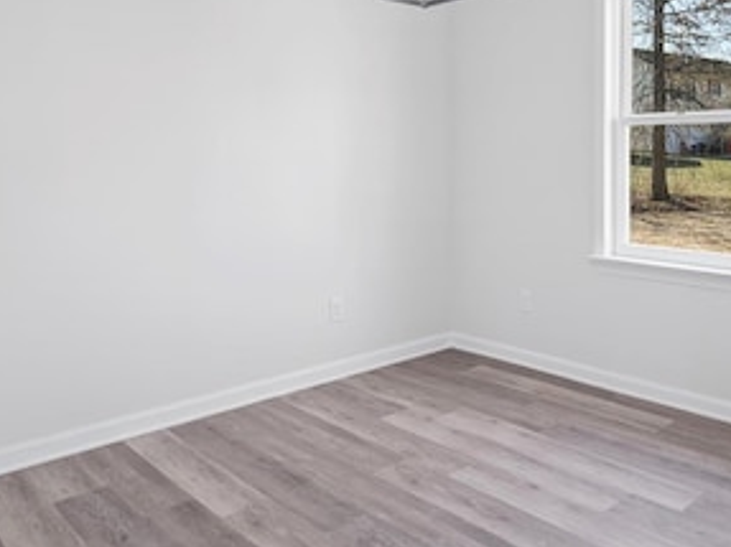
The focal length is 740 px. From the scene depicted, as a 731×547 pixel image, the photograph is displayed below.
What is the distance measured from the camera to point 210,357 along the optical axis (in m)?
3.86

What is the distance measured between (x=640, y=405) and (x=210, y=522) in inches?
80.3

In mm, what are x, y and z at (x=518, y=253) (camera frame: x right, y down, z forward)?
(920, -129, 4293)

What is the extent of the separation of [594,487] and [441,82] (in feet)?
8.72

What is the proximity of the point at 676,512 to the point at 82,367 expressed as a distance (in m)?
2.50

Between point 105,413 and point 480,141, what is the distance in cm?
243

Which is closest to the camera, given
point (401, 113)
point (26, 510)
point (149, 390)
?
point (26, 510)

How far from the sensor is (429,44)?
4.42 m

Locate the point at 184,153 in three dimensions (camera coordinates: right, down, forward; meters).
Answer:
(-0.82, -0.59, 3.62)

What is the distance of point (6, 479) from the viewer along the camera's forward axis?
329 cm

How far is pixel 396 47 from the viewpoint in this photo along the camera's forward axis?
4280mm

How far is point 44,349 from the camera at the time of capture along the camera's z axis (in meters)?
3.41

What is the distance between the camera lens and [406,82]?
4.37 m

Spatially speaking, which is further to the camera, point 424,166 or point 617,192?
point 424,166

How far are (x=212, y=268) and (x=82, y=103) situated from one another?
97 centimetres

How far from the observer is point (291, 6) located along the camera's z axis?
3.86 m

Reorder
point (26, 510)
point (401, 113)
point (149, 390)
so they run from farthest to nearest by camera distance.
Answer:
point (401, 113)
point (149, 390)
point (26, 510)

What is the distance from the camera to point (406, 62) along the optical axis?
4.34 m

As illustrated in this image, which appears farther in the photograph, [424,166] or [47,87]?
[424,166]

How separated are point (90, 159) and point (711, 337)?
292 cm

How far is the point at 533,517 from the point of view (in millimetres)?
2655

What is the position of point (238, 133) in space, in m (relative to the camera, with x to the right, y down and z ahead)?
(-0.61, -0.72, 3.78)
